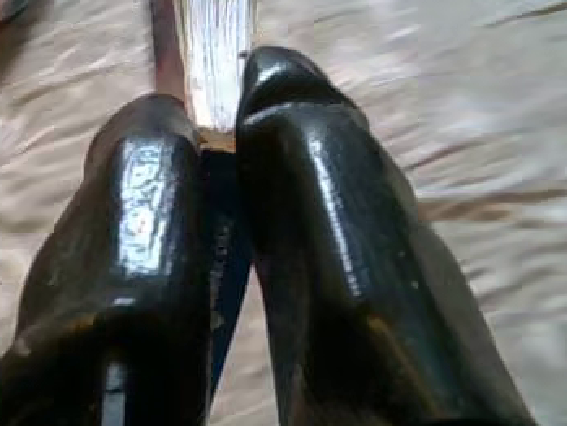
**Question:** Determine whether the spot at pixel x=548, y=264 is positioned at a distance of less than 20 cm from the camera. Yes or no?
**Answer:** no

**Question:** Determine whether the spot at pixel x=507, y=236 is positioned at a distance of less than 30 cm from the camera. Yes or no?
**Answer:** no

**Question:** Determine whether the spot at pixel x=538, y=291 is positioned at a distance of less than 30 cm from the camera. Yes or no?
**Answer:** no

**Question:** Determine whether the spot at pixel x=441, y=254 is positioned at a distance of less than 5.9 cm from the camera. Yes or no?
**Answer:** no

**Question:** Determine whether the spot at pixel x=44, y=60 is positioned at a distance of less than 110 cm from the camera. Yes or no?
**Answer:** yes

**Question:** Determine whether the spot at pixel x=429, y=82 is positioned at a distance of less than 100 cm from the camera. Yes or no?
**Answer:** yes

